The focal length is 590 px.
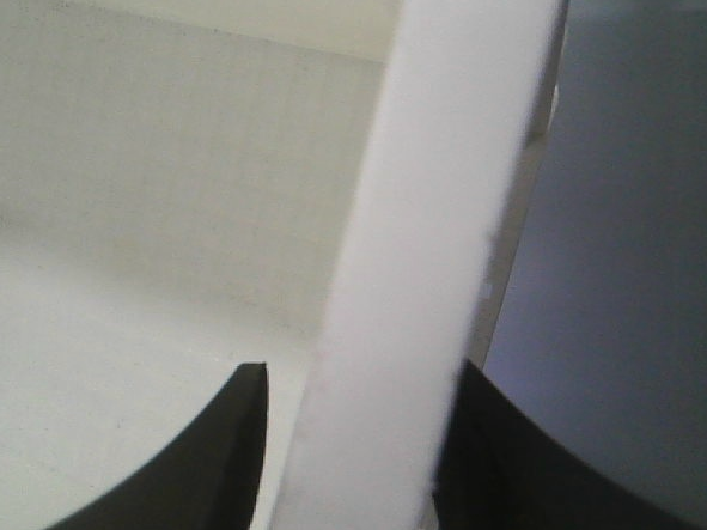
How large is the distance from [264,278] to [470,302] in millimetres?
224

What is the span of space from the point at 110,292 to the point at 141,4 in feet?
0.48

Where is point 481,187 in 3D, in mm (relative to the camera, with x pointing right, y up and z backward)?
(15, 9, -69)

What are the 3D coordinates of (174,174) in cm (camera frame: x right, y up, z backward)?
(-9.3, 4.7, -30.6)

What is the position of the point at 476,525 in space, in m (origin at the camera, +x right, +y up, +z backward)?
(0.017, -0.035, -0.082)

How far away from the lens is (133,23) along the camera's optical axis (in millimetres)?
308

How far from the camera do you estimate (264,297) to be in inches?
11.78

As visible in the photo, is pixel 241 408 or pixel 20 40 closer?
pixel 241 408

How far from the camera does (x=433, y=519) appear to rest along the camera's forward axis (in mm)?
76

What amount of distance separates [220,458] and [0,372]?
0.30 meters

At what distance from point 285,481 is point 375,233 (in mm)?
31

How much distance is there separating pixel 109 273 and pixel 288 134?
120 mm

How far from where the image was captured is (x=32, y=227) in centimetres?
32.6

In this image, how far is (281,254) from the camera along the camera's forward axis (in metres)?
0.29

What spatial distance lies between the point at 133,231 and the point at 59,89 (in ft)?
0.31

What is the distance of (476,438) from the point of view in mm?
90

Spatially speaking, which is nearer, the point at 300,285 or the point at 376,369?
the point at 376,369

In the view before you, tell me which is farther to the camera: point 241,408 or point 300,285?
point 300,285

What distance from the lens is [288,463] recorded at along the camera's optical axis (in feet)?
0.23

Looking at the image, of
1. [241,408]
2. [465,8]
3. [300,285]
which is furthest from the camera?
[300,285]

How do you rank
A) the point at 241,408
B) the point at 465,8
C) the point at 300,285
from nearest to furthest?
1. the point at 465,8
2. the point at 241,408
3. the point at 300,285

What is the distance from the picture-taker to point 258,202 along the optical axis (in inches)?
11.62

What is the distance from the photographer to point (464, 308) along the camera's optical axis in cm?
8.2
